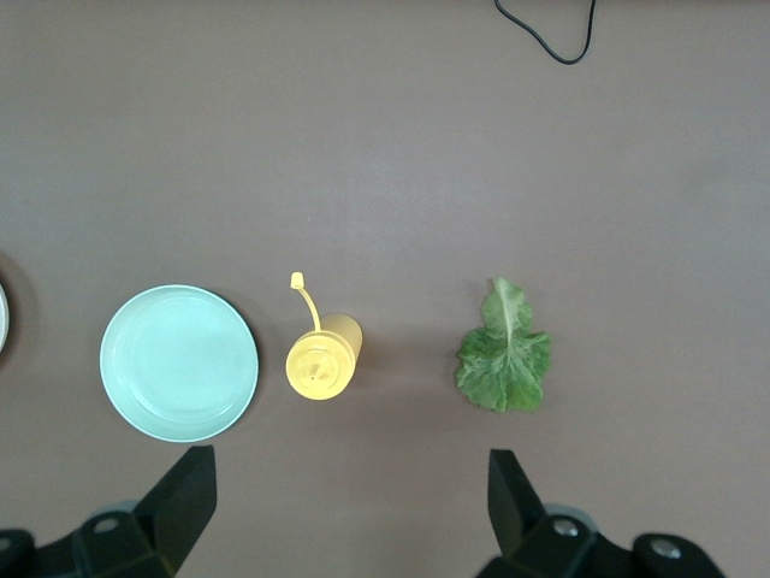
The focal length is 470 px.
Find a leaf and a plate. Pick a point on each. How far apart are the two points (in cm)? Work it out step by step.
Leaf: at (503, 358), depth ≈ 57.9 cm
Plate: at (177, 360), depth ≈ 59.3 cm
Difference across the image ≈ 41.3 cm
Depth difference = 59.3 − 57.9 = 1.4 cm
Straight-line distance = √(difference across the image² + depth difference²) = √(41.3² + 1.4²) = 41.3 cm
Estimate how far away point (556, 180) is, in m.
0.575
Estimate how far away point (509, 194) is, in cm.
57.7
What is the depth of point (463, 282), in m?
0.586
